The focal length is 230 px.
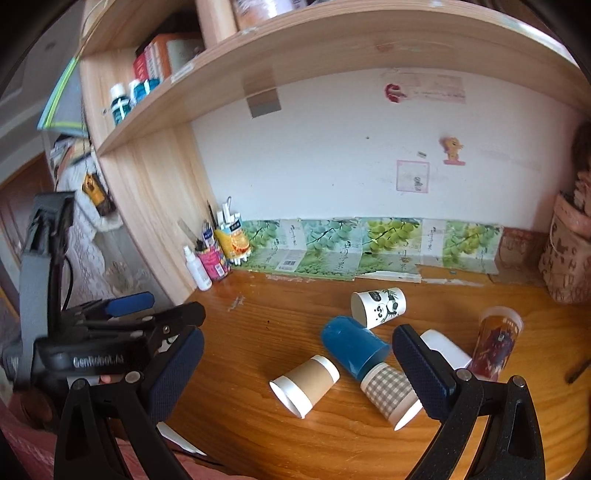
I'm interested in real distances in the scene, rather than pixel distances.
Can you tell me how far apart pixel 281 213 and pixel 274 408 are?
46.8cm

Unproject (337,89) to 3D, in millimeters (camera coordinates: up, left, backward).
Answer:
(345, -77, -359)

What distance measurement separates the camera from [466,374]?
6.3cm

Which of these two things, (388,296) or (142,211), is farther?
(142,211)

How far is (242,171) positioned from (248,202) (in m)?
0.10

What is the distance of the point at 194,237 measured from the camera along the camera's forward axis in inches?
23.06

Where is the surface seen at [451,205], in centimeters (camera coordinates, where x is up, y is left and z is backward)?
(12.1, -33.7, -41.1)

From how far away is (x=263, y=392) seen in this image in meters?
0.33

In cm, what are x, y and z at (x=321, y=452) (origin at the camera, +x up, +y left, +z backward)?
(-26.3, -3.1, -23.0)

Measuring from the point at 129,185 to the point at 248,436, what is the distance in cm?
55.0

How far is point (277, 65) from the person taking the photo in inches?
9.11

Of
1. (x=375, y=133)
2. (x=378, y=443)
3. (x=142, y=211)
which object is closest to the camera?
(x=378, y=443)

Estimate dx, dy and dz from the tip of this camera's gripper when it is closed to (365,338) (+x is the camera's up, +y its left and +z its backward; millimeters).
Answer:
(-78, -96, -182)

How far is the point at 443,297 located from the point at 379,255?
0.20m

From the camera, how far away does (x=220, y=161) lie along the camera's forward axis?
0.57 metres

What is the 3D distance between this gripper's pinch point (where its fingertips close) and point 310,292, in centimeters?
37.8

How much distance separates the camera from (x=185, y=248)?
0.54 meters

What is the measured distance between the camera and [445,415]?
2.15 inches

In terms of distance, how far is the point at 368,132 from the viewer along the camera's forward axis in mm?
397

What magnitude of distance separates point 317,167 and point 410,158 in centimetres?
20.9

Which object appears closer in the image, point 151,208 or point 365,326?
point 365,326

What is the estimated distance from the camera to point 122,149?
34.7cm

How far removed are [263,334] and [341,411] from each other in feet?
0.71

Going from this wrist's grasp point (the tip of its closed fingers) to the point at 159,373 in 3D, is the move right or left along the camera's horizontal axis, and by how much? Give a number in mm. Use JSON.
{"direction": "left", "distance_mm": 54}

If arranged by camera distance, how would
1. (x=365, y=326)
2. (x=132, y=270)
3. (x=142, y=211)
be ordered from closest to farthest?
1. (x=365, y=326)
2. (x=142, y=211)
3. (x=132, y=270)

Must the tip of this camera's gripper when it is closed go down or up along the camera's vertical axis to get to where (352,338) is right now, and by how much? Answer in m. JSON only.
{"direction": "down", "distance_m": 0.080}

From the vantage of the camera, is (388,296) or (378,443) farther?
(388,296)
